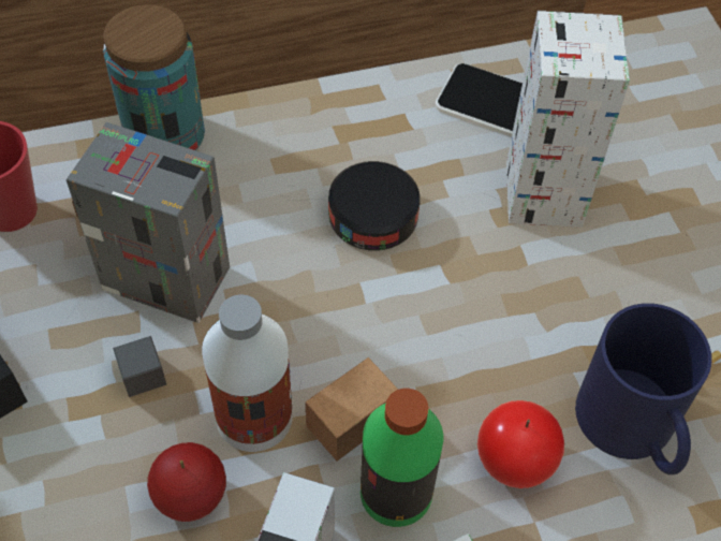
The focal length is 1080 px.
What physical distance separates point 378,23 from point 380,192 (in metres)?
0.530

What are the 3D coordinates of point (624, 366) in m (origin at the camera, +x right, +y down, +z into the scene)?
(0.229, 0.083, 0.926)

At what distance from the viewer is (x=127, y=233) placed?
0.872 metres

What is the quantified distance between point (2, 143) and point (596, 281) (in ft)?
1.815

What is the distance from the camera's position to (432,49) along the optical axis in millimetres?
1527

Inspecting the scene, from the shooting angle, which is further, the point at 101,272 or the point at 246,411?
the point at 101,272

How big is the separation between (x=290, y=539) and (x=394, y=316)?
0.867 feet

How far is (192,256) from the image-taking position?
34.73 inches

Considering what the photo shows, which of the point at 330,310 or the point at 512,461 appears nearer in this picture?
the point at 512,461

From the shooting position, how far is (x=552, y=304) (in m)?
0.972

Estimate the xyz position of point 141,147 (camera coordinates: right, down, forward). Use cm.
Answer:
(-17.3, -9.7, 85.9)

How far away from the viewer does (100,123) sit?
108.0 cm

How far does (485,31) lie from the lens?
152.6 centimetres

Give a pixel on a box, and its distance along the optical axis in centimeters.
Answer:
[151,220], 84.1 centimeters

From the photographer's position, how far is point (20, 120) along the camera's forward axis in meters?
1.426

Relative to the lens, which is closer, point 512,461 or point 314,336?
point 512,461

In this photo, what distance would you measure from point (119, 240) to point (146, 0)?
0.533 meters

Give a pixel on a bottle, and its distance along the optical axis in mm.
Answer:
(248,376), 787 mm

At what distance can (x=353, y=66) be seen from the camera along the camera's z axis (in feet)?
4.955
